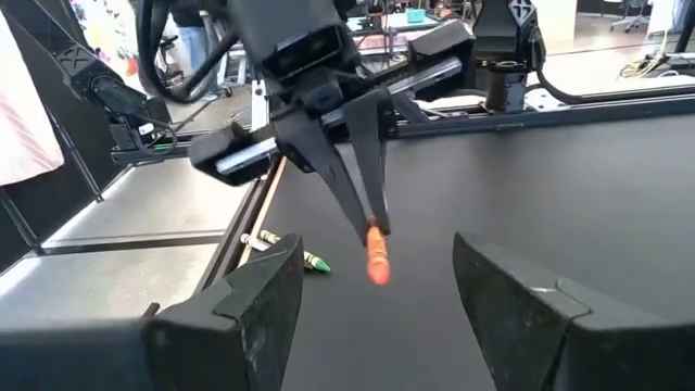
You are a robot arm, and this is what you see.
> Determine the distance from the green crayon at column 315, row 262 to the surface at column 576, row 57. Reply in plain English.
As the crow flies, the green crayon at column 315, row 262 to the surface at column 576, row 57 is 470.7 cm.
> Determine the distance from the surface at column 74, row 254 to the surface at column 136, row 136. Reply in plain English.
As the crow flies, the surface at column 74, row 254 to the surface at column 136, row 136 is 168.3 cm.
> Determine the distance from the surface at column 581, row 15 to the surface at column 28, row 204. Reply in plain English.
As the crow flies, the surface at column 581, row 15 to the surface at column 28, row 204 is 595.5 cm.
> Determine the distance from the surface at column 607, row 222 to the surface at column 553, row 251. Reply in plain English.
As the crow flies, the surface at column 607, row 222 to the surface at column 553, row 251 is 7.3 cm.
> How far away from the viewer does the green crayon at column 315, row 262 sit? Reply in plain English.
The range from the camera to the green crayon at column 315, row 262 is 29.9 cm.
> Compute the depth of the surface at column 553, row 251 in camera coordinates. Reply in plain English.
In camera coordinates, the surface at column 553, row 251 has a depth of 29.3 cm.
